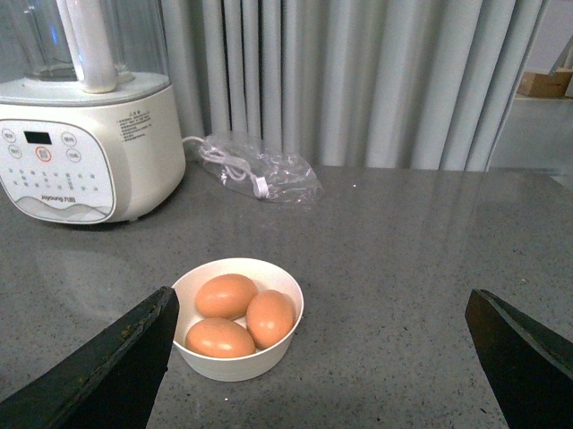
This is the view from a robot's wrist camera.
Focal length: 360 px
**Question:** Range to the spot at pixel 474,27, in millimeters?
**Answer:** 551 millimeters

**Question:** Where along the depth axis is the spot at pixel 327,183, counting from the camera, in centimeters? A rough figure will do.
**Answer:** 63 centimeters

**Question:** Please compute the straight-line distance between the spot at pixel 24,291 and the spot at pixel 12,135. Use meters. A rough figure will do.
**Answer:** 0.17 meters

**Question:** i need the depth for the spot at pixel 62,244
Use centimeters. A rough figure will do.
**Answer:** 45 centimeters

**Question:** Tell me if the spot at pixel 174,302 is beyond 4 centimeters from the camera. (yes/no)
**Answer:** yes

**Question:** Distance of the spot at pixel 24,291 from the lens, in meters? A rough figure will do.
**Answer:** 0.38 meters

